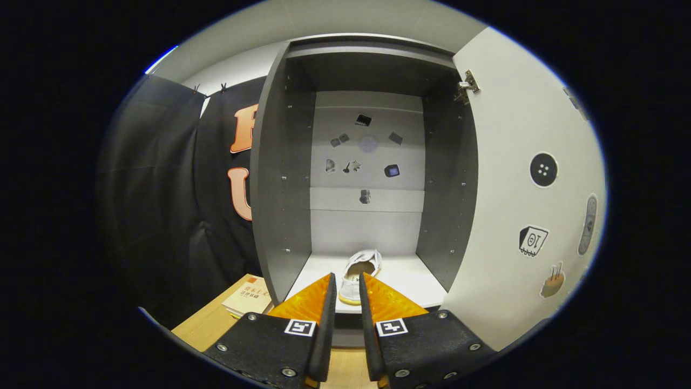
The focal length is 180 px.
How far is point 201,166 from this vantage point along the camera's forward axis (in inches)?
28.40

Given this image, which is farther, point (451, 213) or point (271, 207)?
point (451, 213)

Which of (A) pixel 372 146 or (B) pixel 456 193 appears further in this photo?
(A) pixel 372 146

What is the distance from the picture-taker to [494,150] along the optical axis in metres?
0.170

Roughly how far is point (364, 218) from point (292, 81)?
0.446m

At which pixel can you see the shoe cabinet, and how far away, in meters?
(280, 178), 0.298 meters

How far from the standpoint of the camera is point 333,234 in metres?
0.522

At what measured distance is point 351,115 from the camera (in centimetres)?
48.7

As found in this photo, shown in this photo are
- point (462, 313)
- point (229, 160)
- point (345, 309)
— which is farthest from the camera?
point (229, 160)

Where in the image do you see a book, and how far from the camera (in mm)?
[249,297], 458 mm

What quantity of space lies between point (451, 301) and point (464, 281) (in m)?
0.062

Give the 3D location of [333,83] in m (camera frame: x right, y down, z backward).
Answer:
(-0.047, -0.389, -0.399)

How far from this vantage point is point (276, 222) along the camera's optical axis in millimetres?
283

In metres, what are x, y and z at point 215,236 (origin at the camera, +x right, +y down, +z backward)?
(-0.753, 0.222, -0.764)

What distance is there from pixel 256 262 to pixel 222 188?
477mm

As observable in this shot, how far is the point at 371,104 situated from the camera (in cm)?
48.0

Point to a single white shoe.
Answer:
(363,265)

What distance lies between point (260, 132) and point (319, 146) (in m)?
0.303

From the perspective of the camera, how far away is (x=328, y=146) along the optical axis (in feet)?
1.635

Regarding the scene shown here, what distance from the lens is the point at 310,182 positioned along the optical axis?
499mm
